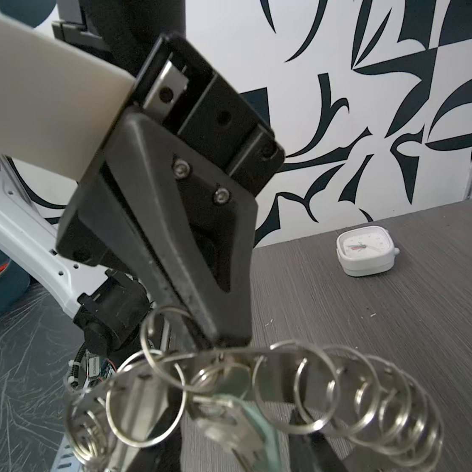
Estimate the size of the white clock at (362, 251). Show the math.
True size: about 9.6 cm
Endpoints: (338, 258), (394, 244)
Size in pixels = sqrt((394 - 338)^2 + (258 - 244)^2) = 58 px
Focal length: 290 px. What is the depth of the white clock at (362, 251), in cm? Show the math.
Depth = focal length * true size / size in pixels = 290 * 9.6 / 58 = 48.0 cm
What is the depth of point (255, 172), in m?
0.14
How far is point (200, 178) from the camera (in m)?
0.12
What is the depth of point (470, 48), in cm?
54.6
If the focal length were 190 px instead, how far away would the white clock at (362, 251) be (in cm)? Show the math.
Depth = focal length * true size / size in pixels = 190 * 9.6 / 58 = 31.4 cm
